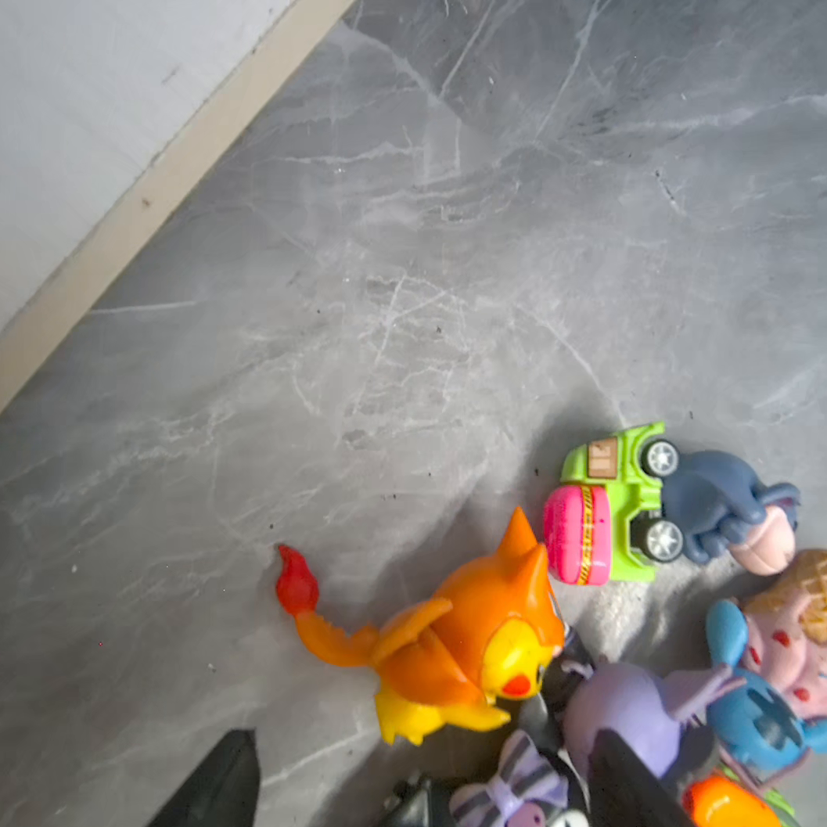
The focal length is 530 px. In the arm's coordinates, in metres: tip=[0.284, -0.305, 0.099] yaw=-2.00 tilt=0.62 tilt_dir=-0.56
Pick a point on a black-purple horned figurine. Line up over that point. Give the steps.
Black-purple horned figurine: at (523, 816)
Spot straight below the gripper: (410, 687)
Error right in the picture ≈ 0.031 m
Error up in the picture ≈ -0.035 m
Picture right, in the arm's axes = (cos(yaw), sin(yaw)) = (cos(-2.00), sin(-2.00)) = (-0.416, -0.909)
Picture up, in the arm's axes = (-sin(yaw), cos(yaw)) = (0.909, -0.416)
Move = error right · picture right + error up · picture up = 0.031 · (-0.416, -0.909) + (-0.035) · (0.909, -0.416) = (-0.045, -0.014) m
Target = tip + move = (0.284, -0.305) + (-0.045, -0.014) = (0.239, -0.319) m
Distance to move = √((-0.045)² + (-0.014)²) = 0.047 m
Lined up already (within 0.02 m)? 0.047 ≥ 0.02, so no
